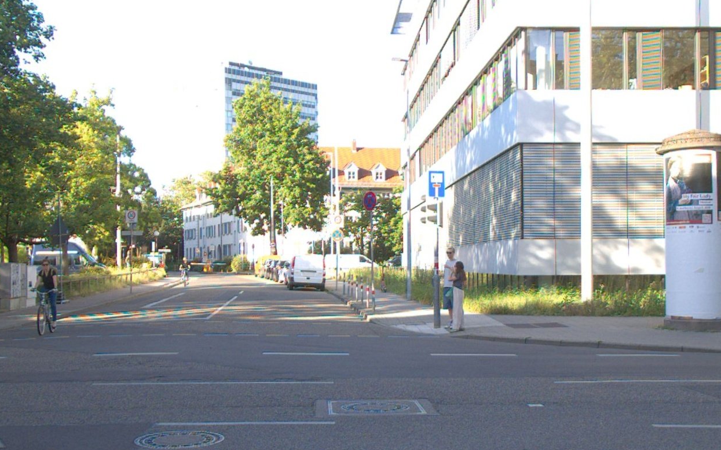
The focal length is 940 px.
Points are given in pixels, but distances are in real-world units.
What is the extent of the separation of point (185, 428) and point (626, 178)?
84.5 ft

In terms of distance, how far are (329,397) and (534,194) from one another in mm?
22166

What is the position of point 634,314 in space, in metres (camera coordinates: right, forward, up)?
(7.10, 24.17, -2.22)

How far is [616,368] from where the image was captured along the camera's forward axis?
13.8 m

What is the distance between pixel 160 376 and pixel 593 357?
23.7 feet

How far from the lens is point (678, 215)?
20747 mm

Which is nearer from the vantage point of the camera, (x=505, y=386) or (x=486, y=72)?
(x=505, y=386)

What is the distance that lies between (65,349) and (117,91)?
35.2 metres

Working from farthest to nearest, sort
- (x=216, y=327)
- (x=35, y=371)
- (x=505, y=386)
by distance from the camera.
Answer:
(x=216, y=327) > (x=35, y=371) > (x=505, y=386)

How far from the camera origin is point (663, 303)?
80.6 feet

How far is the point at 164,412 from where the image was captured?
31.6 feet

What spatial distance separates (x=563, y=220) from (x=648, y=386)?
20.6 meters

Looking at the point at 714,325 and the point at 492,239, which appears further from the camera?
the point at 492,239

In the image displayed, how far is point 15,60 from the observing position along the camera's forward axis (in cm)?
3141

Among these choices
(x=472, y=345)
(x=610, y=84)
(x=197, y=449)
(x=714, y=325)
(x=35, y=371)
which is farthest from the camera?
(x=610, y=84)

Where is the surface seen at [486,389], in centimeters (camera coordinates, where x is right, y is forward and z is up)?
(152, 1127, -190)

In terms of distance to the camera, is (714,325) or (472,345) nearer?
(472,345)

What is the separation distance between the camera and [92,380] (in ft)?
40.4

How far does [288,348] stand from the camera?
17.0 meters

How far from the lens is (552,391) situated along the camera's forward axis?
36.5ft

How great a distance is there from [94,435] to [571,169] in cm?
2560

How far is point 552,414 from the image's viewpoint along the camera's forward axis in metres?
9.29

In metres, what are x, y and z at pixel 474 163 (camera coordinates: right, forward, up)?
(4.94, 40.80, 2.57)
